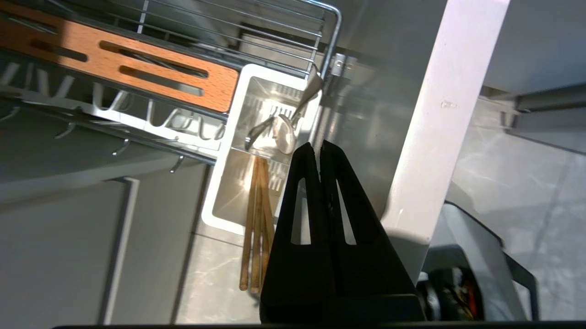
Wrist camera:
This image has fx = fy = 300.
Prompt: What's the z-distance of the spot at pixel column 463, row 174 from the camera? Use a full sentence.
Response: Along the camera's viewing axis, the spot at pixel column 463, row 174 is 0.849m out.

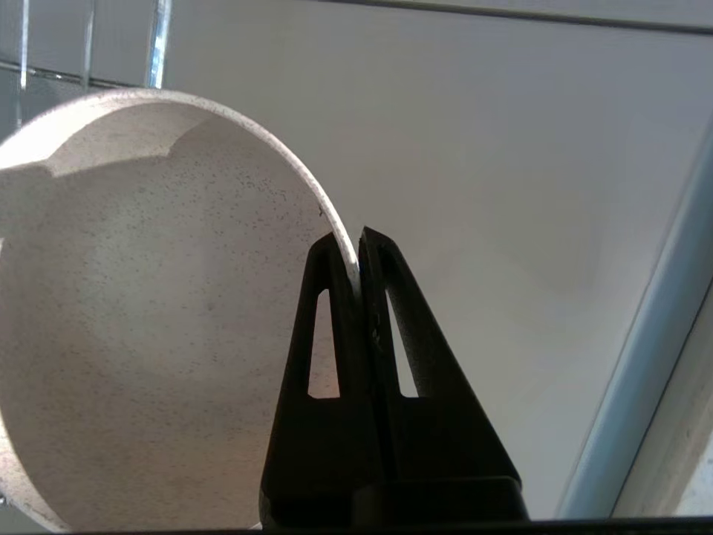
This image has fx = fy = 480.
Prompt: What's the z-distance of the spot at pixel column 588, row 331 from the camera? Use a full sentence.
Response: Along the camera's viewing axis, the spot at pixel column 588, row 331 is 0.243m out.

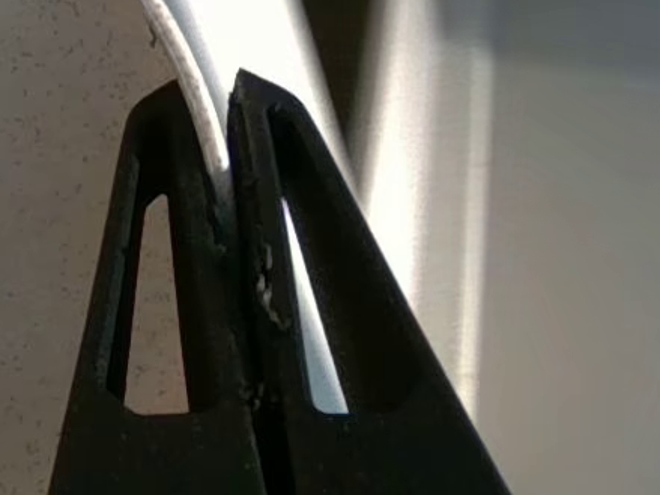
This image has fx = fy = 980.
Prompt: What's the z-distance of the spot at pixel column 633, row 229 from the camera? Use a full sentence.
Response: Along the camera's viewing axis, the spot at pixel column 633, row 229 is 0.771m out.

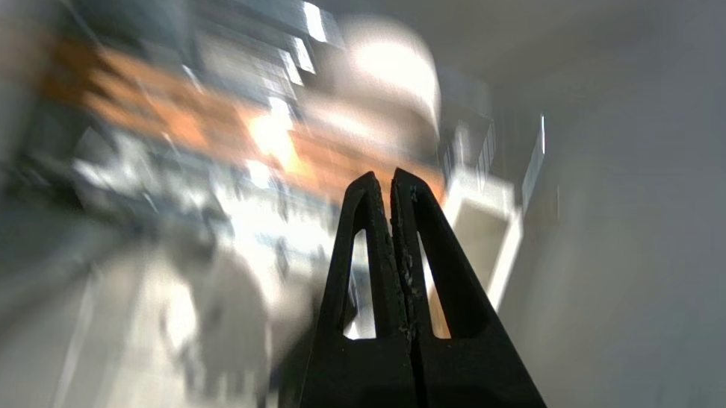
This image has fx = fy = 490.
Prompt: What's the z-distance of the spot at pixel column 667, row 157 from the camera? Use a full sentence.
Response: Along the camera's viewing axis, the spot at pixel column 667, row 157 is 0.335m out.

